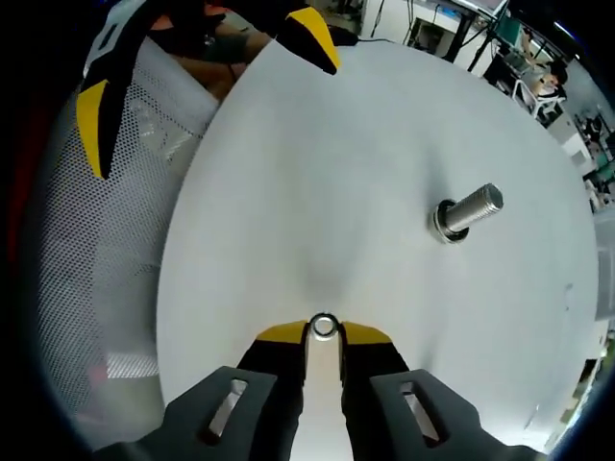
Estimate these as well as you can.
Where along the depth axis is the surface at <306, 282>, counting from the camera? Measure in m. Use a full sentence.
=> Seen from the camera, the surface at <306, 282> lies at a depth of 0.139 meters.
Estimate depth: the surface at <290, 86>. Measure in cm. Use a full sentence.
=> The camera is separated from the surface at <290, 86> by 19.0 centimeters.
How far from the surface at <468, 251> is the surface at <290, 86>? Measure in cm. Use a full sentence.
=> As the crow flies, the surface at <290, 86> to the surface at <468, 251> is 25.2 centimeters.
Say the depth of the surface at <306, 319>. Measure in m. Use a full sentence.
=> Seen from the camera, the surface at <306, 319> lies at a depth of 0.133 meters.
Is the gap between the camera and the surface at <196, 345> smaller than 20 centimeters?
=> Yes
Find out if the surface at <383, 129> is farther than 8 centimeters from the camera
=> Yes
